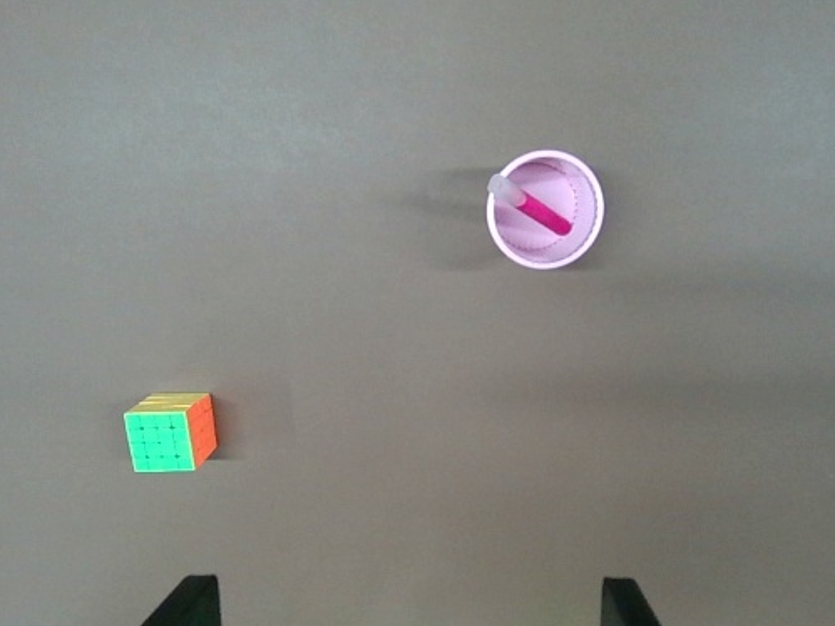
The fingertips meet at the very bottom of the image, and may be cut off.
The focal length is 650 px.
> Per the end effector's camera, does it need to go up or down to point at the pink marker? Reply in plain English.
Needs to go up.
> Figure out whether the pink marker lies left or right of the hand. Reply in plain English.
For the pink marker, it's right.
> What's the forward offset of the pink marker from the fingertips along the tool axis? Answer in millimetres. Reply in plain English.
It's 346 millimetres.
